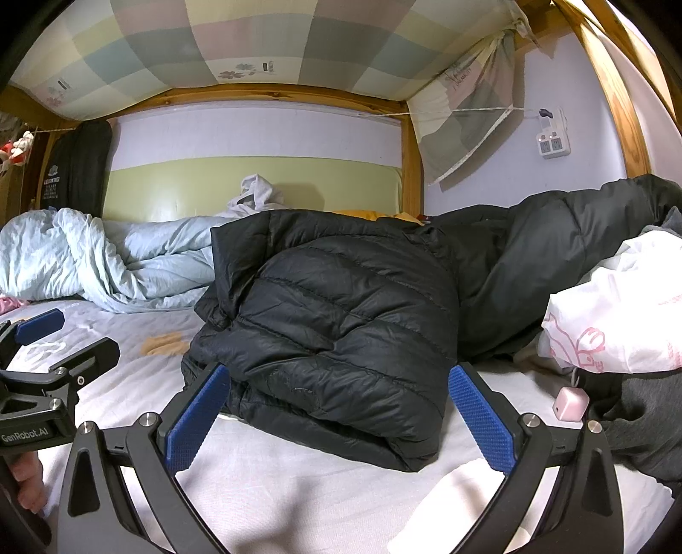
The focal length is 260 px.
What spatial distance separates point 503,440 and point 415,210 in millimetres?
1199

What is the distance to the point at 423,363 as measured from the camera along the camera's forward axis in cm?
17.5

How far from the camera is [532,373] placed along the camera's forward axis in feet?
0.930

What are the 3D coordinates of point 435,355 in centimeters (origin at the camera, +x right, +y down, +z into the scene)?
(7.2, 5.2, 18.4)

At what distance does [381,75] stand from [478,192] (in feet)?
1.898

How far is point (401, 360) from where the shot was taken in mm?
172

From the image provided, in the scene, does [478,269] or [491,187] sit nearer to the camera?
[478,269]

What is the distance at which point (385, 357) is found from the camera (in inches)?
6.82

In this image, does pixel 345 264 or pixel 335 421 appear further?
pixel 345 264

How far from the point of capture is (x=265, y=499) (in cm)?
13.2

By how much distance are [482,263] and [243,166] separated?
99.8 cm

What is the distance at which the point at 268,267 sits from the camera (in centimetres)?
23.6

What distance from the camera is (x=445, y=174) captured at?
2.701 feet

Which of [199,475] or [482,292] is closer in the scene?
[199,475]

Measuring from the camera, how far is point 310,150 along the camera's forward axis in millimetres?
1024

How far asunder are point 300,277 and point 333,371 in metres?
0.084

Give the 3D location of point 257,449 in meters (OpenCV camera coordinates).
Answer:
(-0.070, 0.139, 0.185)

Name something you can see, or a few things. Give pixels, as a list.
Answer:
- small pink charger (569, 403)
- white plastic bag (618, 323)
